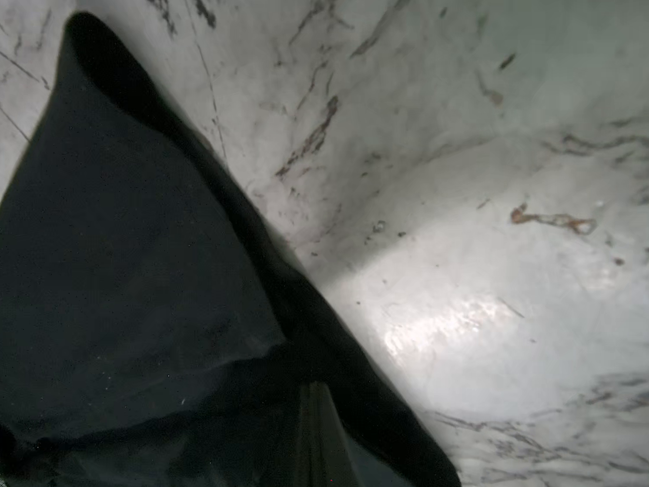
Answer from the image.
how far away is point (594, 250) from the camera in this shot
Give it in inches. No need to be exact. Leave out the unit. 3
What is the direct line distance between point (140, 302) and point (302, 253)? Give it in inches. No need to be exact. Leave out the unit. 4
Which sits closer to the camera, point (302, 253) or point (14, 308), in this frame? point (302, 253)
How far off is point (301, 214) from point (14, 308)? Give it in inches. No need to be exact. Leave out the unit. 8
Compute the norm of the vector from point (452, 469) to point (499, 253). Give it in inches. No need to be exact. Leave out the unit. 4
